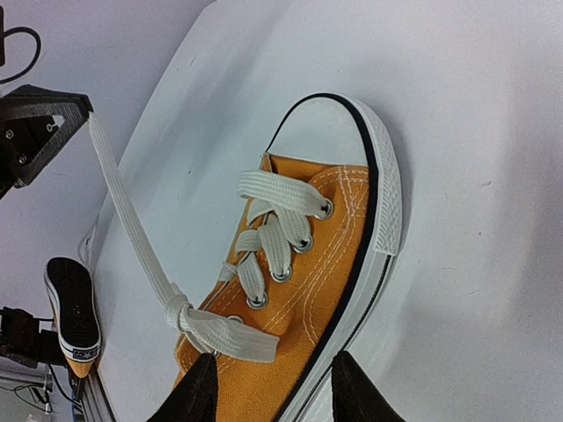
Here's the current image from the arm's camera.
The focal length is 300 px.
1. How far must I push the gripper forward so the fingertips line up with the knot at (x=179, y=309)?
Roughly 26 mm.
2. gripper to the knot at (x=179, y=309): go left or go right?
Left.
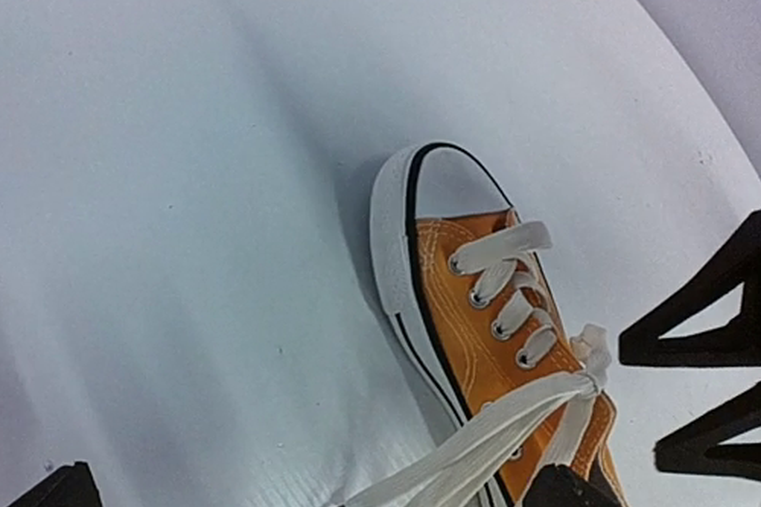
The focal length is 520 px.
3. How far must I push the gripper forward so the fingertips line up with the knot at (x=586, y=370)?
Roughly 84 mm.
4. gripper to the knot at (x=586, y=370): go left or go right?
Right.
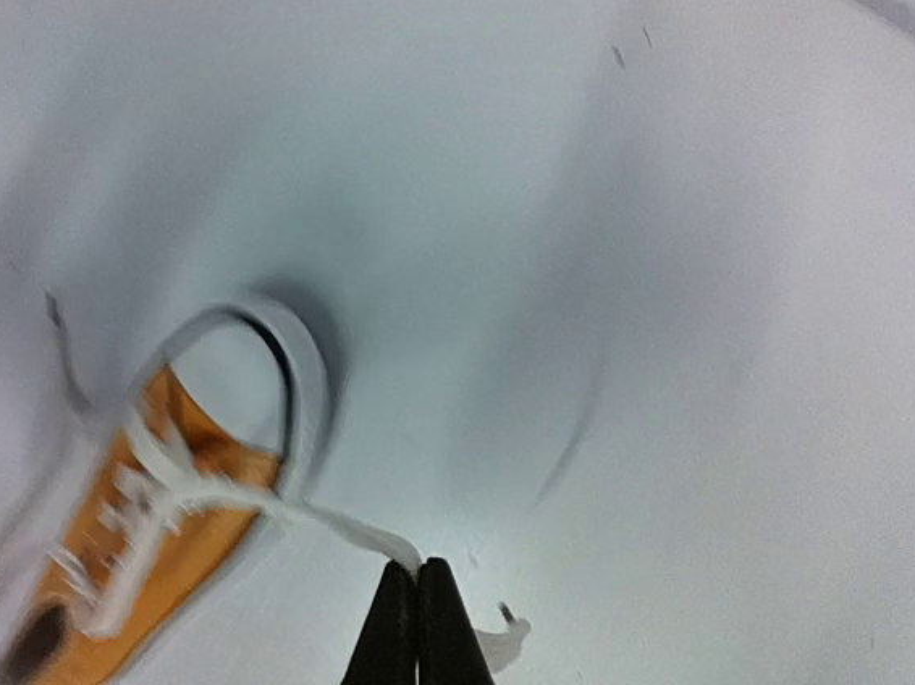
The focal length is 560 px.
5. How far must I push the gripper forward so the fingertips line up with the shoe at (x=110, y=548)?
Roughly 74 mm.
6. gripper to the shoe at (x=110, y=548): go left or go right?
Left.
